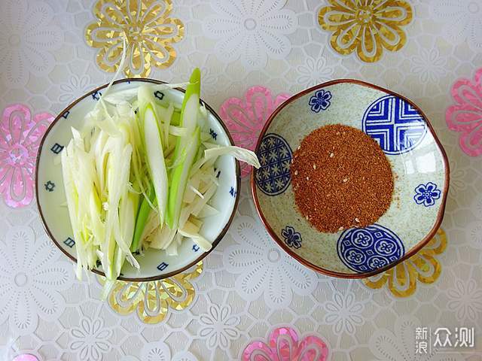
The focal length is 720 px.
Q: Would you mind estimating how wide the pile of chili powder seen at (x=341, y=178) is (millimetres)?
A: Maybe 63 millimetres.
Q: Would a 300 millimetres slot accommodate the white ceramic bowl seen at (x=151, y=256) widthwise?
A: yep
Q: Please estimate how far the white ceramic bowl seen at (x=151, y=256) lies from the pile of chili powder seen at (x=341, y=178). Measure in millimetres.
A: Estimated: 128 millimetres.
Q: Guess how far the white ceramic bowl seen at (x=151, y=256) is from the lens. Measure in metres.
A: Roughly 0.427 metres from the viewpoint.
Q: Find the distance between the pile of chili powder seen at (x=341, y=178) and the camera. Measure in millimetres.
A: I'd say 452 millimetres.
